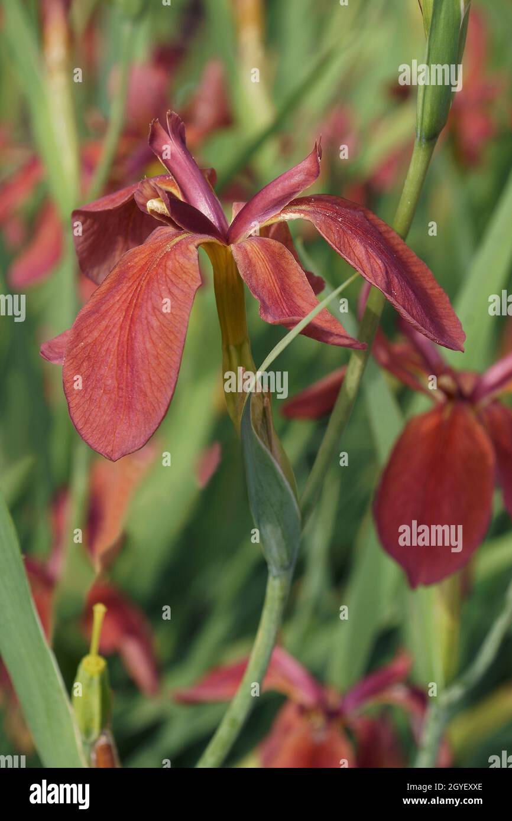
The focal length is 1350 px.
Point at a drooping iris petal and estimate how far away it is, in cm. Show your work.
Location: (132, 344)
Edges: (95, 449), (171, 229)
Apparent size = √((171 − 95)² + (449 − 229)²) = 233 px
Physical size ≈ 4.3 cm
Depth = focal length × physical size ÷ apparent size = 1350 × 4.3 ÷ 233 = 24.9 cm
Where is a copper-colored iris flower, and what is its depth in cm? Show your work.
Location: (167, 277)
Edges: (42, 349), (387, 227)
Apparent size = √((387 − 42)² + (349 − 227)²) = 366 px
Physical size ≈ 7.0 cm
Depth = focal length × physical size ÷ apparent size = 1350 × 7.0 ÷ 366 = 25.8 cm
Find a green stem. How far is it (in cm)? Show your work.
Location: (363, 336)
Edges: (304, 520), (429, 143)
Apparent size = √((429 − 304)² + (520 − 143)²) = 397 px
Physical size ≈ 8.0 cm
Depth = focal length × physical size ÷ apparent size = 1350 × 8.0 ÷ 397 = 27.2 cm
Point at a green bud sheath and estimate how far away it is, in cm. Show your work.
Location: (93, 686)
Edges: (90, 742), (96, 604)
Apparent size = √((96 − 90)² + (742 − 604)²) = 138 px
Physical size ≈ 3.0 cm
Depth = focal length × physical size ÷ apparent size = 1350 × 3.0 ÷ 138 = 29.3 cm
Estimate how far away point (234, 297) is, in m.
0.274
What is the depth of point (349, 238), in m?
0.261
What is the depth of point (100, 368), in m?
0.248
